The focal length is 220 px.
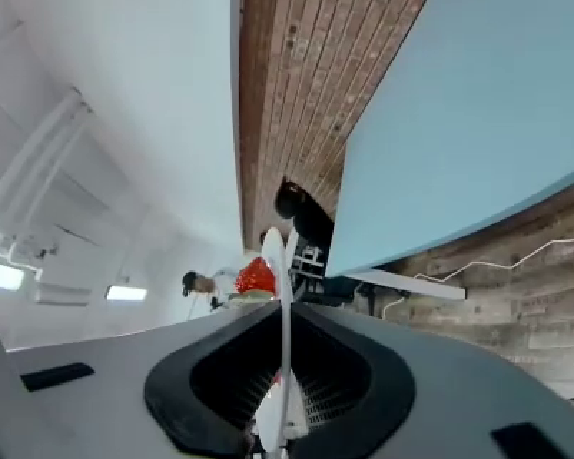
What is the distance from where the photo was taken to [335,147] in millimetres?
1270

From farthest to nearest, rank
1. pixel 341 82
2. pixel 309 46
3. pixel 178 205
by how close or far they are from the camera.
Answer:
pixel 178 205
pixel 341 82
pixel 309 46

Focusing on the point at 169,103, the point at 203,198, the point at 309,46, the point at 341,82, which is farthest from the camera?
the point at 203,198

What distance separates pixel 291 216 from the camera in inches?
47.40

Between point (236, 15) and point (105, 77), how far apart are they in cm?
104.2

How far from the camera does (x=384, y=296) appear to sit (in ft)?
5.31

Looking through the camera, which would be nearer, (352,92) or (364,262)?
(364,262)

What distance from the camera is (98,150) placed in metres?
1.78

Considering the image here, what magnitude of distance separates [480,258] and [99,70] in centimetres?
241.5

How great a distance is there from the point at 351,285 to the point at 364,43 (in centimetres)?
134.7

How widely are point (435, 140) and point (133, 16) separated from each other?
49.54 inches

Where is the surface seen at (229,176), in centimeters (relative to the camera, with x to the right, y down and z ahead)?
(-47.7, -43.1, 171.4)

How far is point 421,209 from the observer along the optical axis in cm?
40.0

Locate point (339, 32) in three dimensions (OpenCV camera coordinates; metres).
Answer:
(0.214, -0.766, 0.625)

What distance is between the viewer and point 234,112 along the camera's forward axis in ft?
3.46

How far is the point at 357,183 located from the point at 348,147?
372mm

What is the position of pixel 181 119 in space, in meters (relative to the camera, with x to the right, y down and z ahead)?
(-0.682, -0.685, 1.178)

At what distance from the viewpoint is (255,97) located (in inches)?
41.52

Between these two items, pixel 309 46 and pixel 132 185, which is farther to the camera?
pixel 132 185

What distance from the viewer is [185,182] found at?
2.09 m

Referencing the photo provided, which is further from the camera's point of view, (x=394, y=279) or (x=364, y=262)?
(x=394, y=279)

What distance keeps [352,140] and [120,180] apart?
283.4 cm

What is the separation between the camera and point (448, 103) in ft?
1.13
